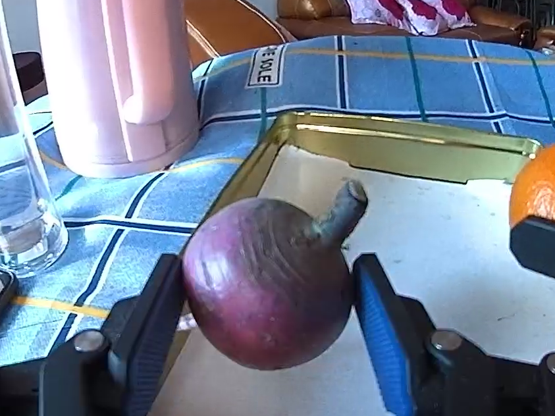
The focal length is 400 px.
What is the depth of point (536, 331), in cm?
15.8
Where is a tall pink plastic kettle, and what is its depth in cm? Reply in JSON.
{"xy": [112, 34], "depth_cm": 24.9}
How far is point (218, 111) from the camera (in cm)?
39.5
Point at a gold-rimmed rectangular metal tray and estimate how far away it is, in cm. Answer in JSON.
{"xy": [385, 139], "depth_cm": 28.0}
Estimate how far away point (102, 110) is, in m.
0.293
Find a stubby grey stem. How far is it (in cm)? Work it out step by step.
Position in the image: (344, 214)
Edges: (323, 242), (363, 186)
Apparent size = √((363 - 323)² + (242 - 186)²) = 69 px
True size ≈ 1.8 cm
Distance from the camera = focal length × true size / apparent size = 400 × 1.8 / 69 = 10.4 cm
